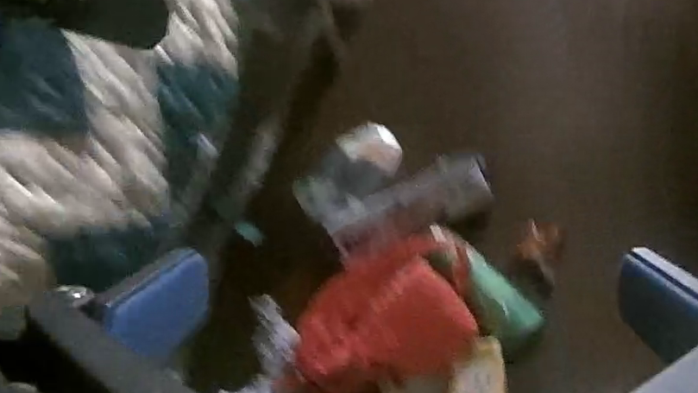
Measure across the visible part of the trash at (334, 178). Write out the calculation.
Physical size ≈ 12.5 cm
Endpoints: (298, 201), (396, 140)
Size in the image = √((396 − 298)² + (201 − 140)²) = 115 px
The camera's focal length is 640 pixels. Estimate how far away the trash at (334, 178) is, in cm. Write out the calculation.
Depth = focal length × physical size / size in the image = 640 × 12.5 / 115 = 69.6 cm
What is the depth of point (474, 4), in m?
0.86
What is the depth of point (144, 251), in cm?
41.2
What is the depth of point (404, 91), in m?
0.79
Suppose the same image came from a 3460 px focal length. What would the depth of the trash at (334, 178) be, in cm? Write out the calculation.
Depth = focal length × physical size / size in the image = 3460 × 12.5 / 115 = 376.1 cm
